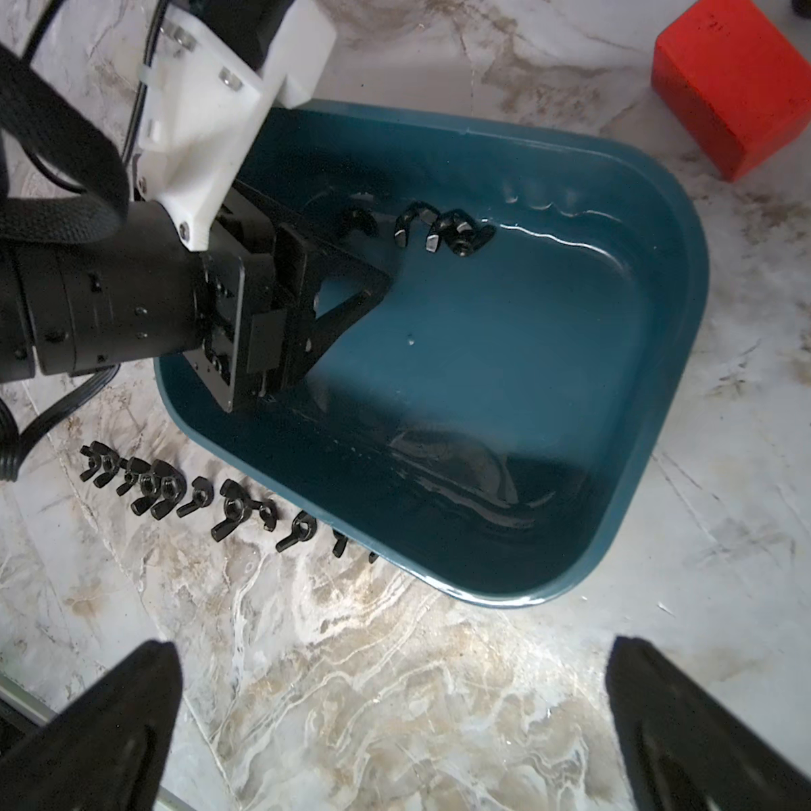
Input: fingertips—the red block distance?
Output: Approximately 8.6 inches.
